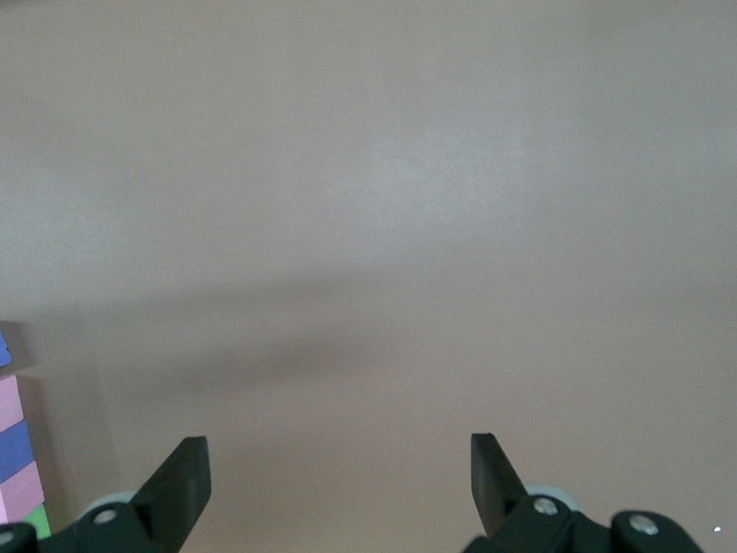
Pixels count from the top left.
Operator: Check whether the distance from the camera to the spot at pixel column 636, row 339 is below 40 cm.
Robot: no
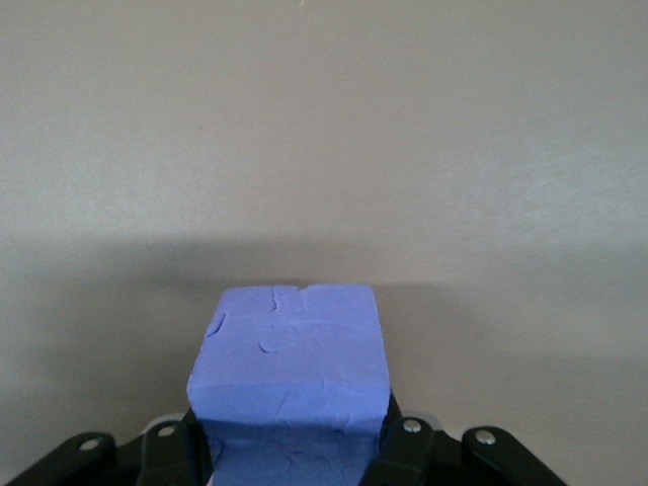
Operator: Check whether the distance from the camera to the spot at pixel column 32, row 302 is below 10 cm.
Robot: no
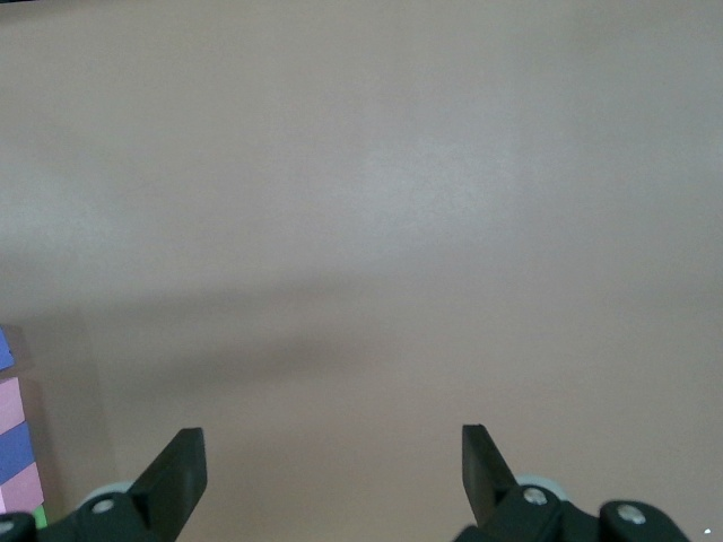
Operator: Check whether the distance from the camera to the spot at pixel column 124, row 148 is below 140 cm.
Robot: yes
